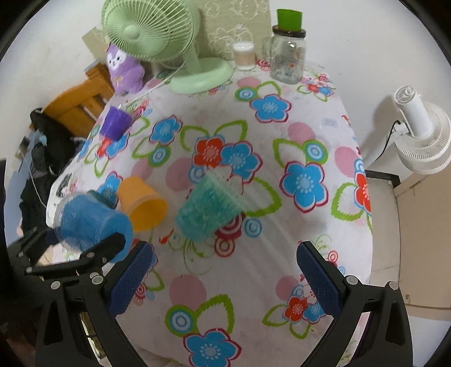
Using a depth slice that isolates whichever of the blue fuzzy cup @ <212, 204> and the purple plush toy @ <126, 69> is nearer, would the slice contain the purple plush toy @ <126, 69>? Format: JSON
Answer: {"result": "no"}
If paint floods the photo upward from the bottom, does the purple plush toy @ <126, 69> stay clear of it longer than the blue fuzzy cup @ <212, 204>? Format: JSON
Answer: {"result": "yes"}
Turn the image a quarter turn anticlockwise: which of the blue fuzzy cup @ <212, 204> or the purple plush toy @ <126, 69> is then nearer the right-hand edge? Format: JSON
Answer: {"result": "the blue fuzzy cup"}
To centre the purple plush toy @ <126, 69> in a zoomed-in view, which direction should the image itself be dragged, right or left? Format: JSON
Answer: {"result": "right"}
Horizontally speaking, is the purple plush toy @ <126, 69> between the blue fuzzy cup @ <212, 204> and the left edge of the image? Format: JSON
Answer: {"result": "yes"}
If they were matching objects, which would take up fewer pixels in this wrist-camera shot, the purple plush toy @ <126, 69> or the blue fuzzy cup @ <212, 204>? Format: JSON
Answer: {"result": "the purple plush toy"}
